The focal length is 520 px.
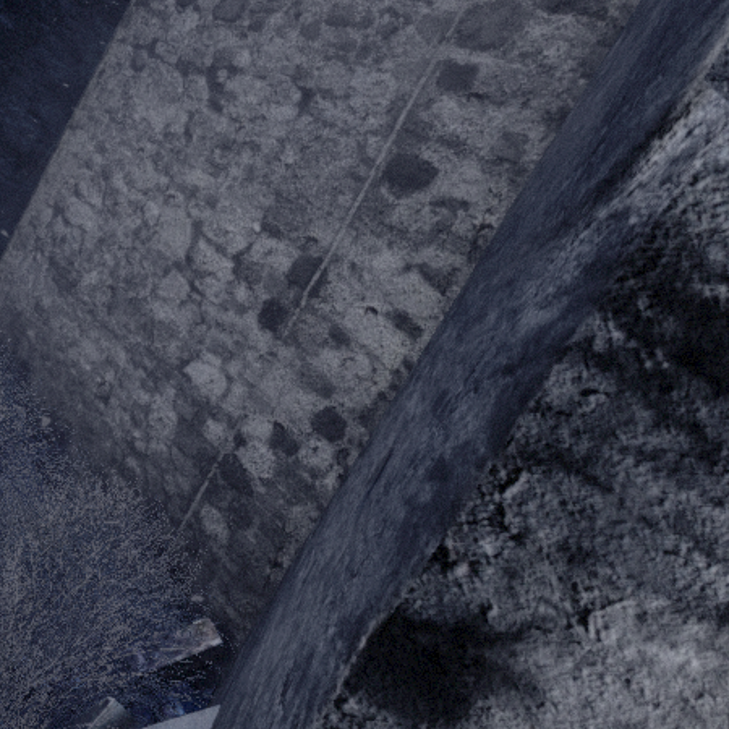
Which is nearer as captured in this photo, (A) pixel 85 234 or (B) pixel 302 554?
(B) pixel 302 554

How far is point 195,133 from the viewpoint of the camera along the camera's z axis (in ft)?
11.5

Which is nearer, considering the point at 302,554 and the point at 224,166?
the point at 302,554

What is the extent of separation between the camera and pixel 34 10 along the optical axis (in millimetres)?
3966

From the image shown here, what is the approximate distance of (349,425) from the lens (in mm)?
2365

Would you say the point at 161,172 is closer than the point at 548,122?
No

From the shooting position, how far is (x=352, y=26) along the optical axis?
3.03 meters

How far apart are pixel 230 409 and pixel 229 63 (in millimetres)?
2233

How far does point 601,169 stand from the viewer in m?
0.99

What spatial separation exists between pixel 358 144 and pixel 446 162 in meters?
0.54

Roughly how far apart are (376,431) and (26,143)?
12.7 feet

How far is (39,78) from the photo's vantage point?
13.6ft

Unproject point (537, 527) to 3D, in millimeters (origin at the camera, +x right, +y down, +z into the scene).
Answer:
(209, 198, 602)

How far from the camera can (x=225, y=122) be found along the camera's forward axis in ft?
11.1

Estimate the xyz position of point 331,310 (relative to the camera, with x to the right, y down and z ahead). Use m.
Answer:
(-0.16, -0.25, 2.59)

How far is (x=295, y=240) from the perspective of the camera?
283cm

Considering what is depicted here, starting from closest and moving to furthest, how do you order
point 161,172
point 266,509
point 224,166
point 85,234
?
point 266,509 → point 224,166 → point 161,172 → point 85,234

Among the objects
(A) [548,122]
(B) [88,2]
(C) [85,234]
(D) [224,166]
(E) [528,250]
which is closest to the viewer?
(E) [528,250]

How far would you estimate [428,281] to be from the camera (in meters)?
2.36

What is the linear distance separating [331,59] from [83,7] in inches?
92.2

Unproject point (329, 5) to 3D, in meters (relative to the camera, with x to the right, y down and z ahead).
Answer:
(-0.19, -1.99, 3.16)

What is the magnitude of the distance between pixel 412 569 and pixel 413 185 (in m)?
2.20

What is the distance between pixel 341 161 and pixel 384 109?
325mm
